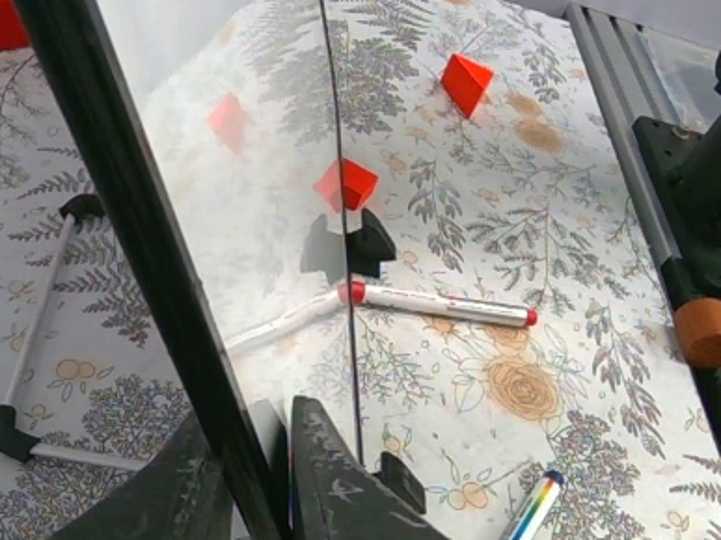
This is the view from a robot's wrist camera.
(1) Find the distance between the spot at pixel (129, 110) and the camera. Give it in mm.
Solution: ~74 millimeters
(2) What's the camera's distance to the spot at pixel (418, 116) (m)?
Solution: ~0.581 meters
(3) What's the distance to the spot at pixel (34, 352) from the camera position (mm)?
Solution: ~331 millimeters
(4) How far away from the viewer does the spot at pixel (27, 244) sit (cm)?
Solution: ~37.1 centimeters
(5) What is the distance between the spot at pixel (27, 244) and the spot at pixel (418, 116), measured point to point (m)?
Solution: ~0.305 meters
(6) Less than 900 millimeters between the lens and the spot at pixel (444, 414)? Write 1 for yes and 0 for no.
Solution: 1
